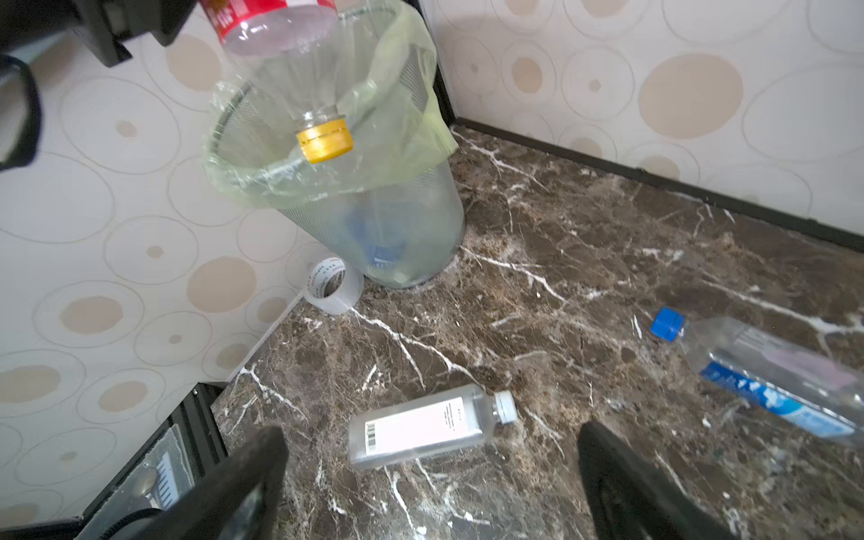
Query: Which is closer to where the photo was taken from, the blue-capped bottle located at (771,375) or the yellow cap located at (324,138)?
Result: The yellow cap.
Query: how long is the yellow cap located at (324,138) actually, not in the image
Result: 0.030 metres.
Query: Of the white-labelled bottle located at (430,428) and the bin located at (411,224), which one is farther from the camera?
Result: The bin.
